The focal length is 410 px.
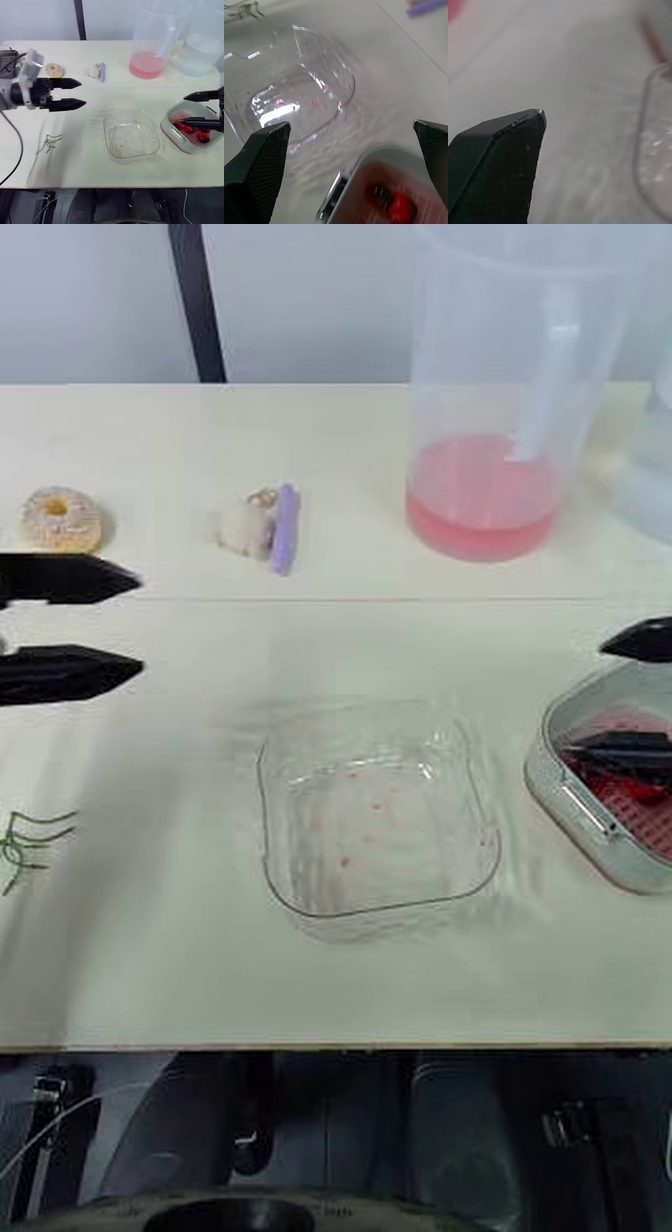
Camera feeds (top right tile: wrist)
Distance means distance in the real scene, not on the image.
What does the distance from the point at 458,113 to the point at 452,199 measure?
31.1cm

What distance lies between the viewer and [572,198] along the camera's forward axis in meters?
0.303

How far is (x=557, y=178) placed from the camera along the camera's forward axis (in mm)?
315

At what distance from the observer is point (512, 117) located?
9.1 centimetres

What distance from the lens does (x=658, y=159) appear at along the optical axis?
332mm

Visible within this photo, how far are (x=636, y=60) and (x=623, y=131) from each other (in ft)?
0.336

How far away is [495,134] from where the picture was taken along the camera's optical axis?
0.078 meters

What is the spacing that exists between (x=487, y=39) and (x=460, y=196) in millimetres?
399

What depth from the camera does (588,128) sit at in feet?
1.152

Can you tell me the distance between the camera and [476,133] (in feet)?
0.263

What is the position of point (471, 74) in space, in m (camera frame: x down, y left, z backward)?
(-0.036, 0.080, -0.406)

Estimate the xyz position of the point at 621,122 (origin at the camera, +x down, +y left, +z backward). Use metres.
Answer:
(0.010, -0.054, -0.357)

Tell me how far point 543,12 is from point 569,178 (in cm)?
24.3

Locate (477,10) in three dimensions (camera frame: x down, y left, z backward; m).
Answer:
(-0.115, 0.091, -0.486)

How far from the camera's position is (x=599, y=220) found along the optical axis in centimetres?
29.1

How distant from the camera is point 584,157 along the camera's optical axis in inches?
12.98
